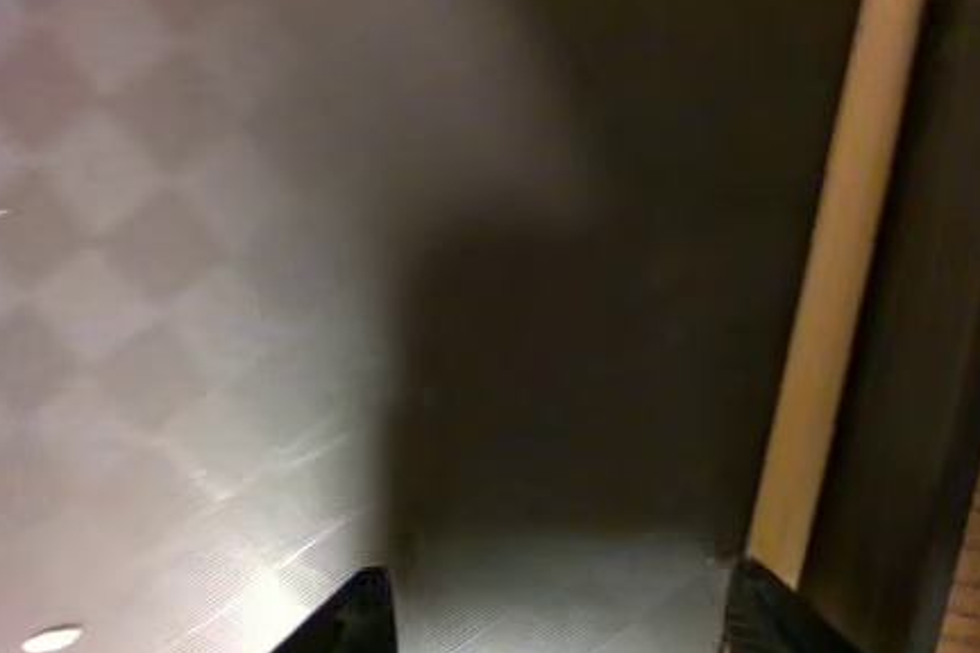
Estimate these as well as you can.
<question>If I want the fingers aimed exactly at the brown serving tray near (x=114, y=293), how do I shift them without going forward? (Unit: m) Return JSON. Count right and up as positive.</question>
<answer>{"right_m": -0.060, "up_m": 0.038}</answer>
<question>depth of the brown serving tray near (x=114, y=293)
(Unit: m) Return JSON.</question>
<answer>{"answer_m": 0.098}</answer>
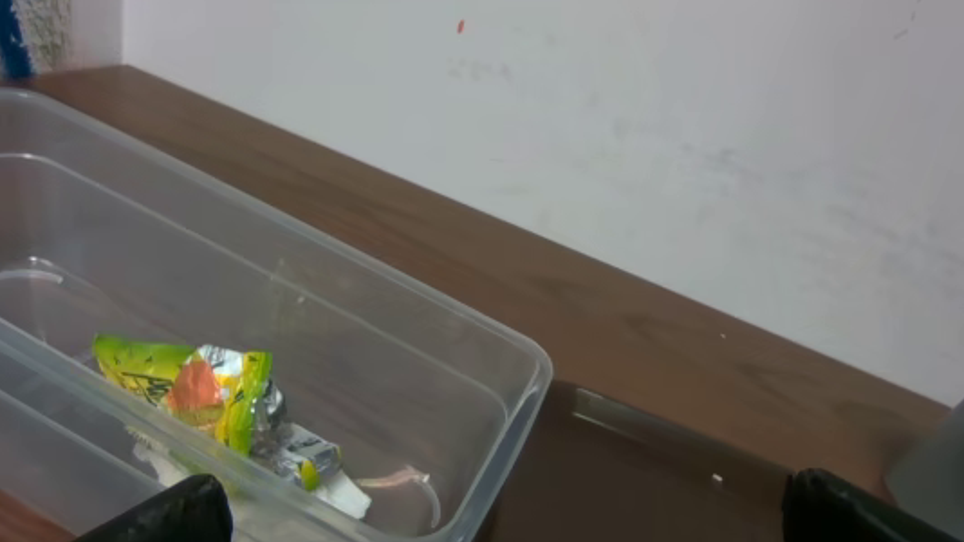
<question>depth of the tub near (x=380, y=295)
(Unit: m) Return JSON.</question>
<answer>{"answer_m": 0.286}</answer>
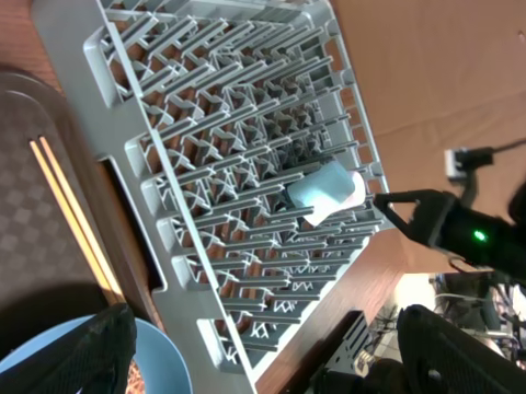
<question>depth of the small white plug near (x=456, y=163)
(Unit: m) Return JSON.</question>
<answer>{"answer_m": 0.415}</answer>
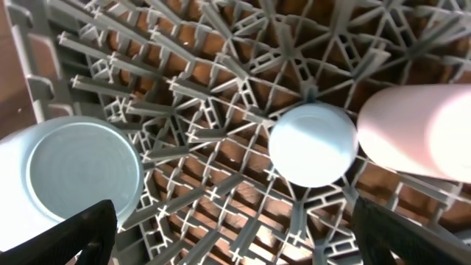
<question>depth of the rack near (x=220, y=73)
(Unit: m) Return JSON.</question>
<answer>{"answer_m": 0.293}</answer>
